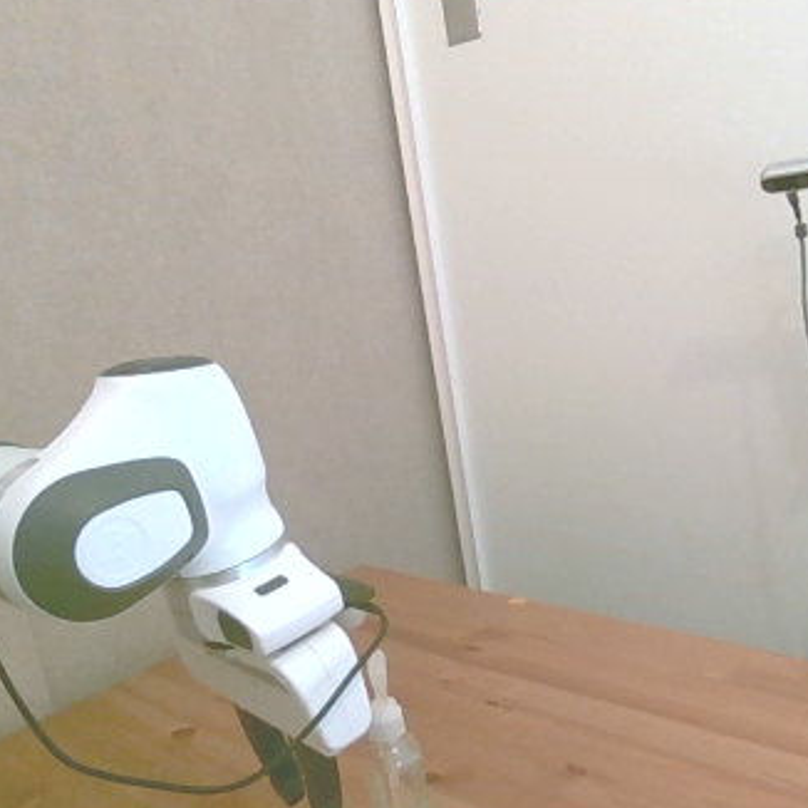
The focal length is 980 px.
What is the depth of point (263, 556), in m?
0.63
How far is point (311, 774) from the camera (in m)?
0.67
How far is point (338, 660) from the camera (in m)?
0.61
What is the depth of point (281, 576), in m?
0.63
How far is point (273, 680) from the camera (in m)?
0.64
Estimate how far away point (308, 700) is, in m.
0.60
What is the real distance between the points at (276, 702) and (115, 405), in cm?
21.7
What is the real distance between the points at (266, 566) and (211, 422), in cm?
9.9
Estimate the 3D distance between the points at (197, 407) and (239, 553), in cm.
9.6
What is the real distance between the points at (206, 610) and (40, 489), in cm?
13.2
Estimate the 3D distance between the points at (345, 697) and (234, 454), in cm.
16.6
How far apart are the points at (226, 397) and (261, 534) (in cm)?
8.9
